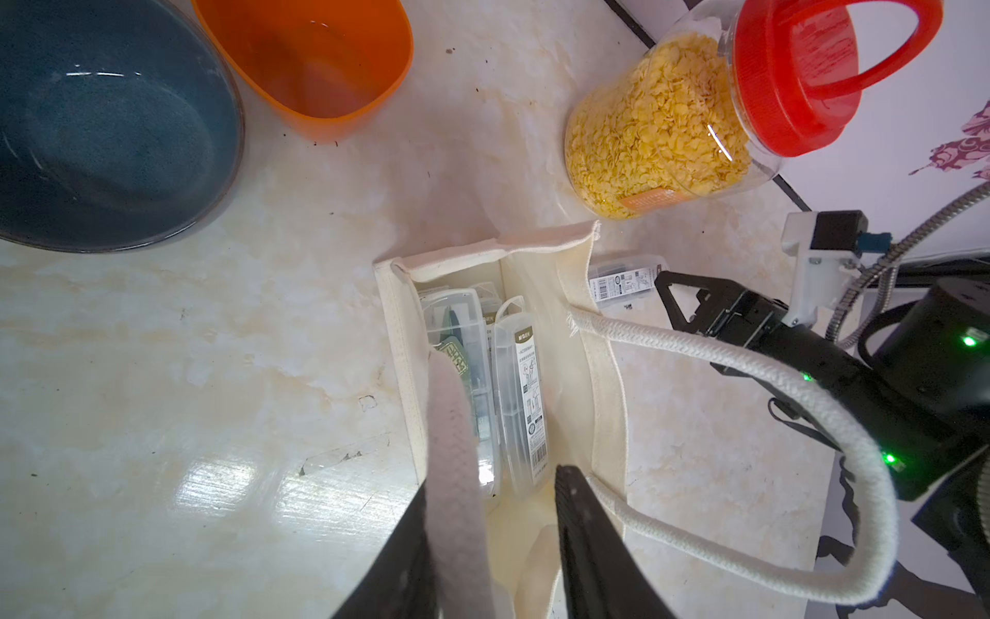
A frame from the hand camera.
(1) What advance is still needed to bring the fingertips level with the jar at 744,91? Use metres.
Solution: Around 0.191 metres forward.
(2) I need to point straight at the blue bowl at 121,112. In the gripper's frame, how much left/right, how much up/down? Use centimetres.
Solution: Go 24.4 centimetres left and 8.7 centimetres up.
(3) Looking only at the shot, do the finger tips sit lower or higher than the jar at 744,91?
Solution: The finger tips are lower in the shot.
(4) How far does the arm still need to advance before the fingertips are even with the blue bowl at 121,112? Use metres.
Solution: I'd say 0.188 metres.
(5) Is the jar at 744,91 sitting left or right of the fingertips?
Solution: For the jar at 744,91, it's right.
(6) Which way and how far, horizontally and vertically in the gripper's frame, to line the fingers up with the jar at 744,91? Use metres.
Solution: You'd move 0.158 metres right and 0.098 metres up.
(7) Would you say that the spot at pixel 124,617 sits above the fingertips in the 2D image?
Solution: No.
